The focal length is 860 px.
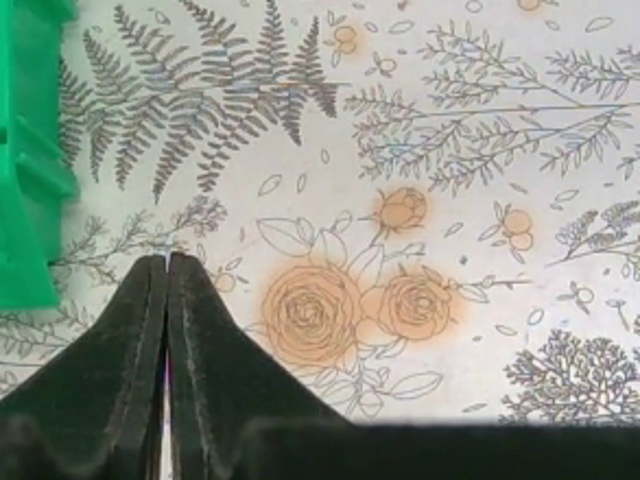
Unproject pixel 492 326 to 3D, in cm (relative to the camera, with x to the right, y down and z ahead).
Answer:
(6.5, 3.2, 34.9)

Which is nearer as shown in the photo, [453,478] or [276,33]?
[453,478]

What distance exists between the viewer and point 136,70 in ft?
1.273

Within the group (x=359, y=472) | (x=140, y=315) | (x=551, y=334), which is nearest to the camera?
(x=359, y=472)

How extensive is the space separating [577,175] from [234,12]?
163 millimetres

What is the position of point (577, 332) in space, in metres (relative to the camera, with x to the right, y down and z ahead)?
(0.095, 0.034, 0.346)

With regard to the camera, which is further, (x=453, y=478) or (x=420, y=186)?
(x=420, y=186)

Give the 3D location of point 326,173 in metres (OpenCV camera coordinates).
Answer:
(0.002, -0.029, 0.369)

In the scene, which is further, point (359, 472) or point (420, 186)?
point (420, 186)

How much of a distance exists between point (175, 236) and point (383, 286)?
0.090 m

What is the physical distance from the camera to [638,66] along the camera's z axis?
367mm

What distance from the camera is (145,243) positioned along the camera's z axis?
369 millimetres

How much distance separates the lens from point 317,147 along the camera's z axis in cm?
37.2

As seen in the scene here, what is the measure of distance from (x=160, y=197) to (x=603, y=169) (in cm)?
18.1

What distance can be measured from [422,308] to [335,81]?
0.104 metres

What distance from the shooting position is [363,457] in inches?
1.38

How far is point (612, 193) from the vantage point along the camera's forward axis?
0.356 meters

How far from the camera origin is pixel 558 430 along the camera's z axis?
0.122ft

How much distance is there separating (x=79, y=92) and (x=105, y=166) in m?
0.041

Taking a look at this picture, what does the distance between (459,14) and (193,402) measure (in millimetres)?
324

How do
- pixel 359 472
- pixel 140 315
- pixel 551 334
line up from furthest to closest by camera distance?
pixel 551 334
pixel 140 315
pixel 359 472

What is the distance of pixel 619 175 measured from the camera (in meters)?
0.358

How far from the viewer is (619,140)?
36.1cm
